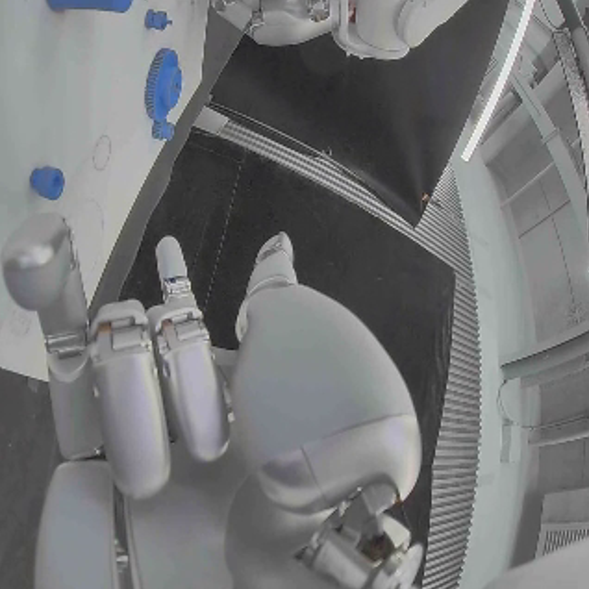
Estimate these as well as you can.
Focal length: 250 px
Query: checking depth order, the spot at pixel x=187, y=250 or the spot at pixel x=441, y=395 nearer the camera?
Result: The spot at pixel x=187, y=250.
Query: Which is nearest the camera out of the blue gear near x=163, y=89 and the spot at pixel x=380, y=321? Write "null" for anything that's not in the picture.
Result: The blue gear near x=163, y=89.
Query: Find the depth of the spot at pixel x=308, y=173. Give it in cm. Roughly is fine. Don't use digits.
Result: Ninety-five centimetres.
